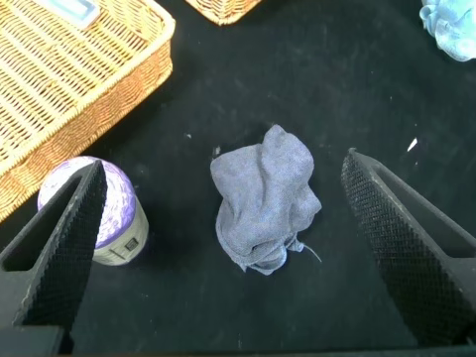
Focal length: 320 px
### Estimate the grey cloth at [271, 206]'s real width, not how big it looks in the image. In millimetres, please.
roughly 94 mm

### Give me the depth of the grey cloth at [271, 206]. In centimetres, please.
Its depth is about 26.6 cm.

